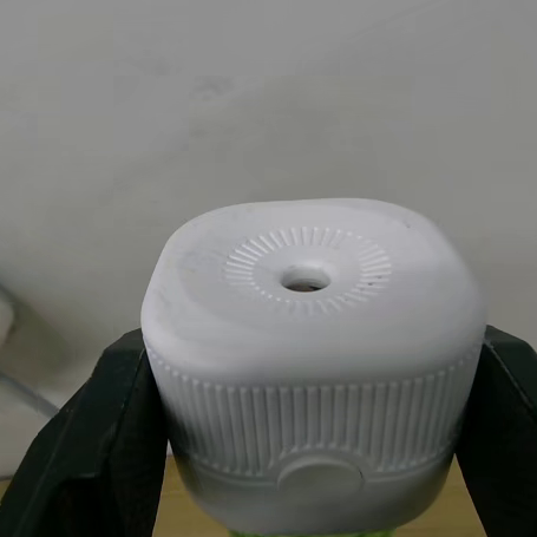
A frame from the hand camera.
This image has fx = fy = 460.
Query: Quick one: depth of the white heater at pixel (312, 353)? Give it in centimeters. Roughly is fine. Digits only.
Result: 6
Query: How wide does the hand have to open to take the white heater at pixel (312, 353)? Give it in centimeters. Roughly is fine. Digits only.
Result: 5
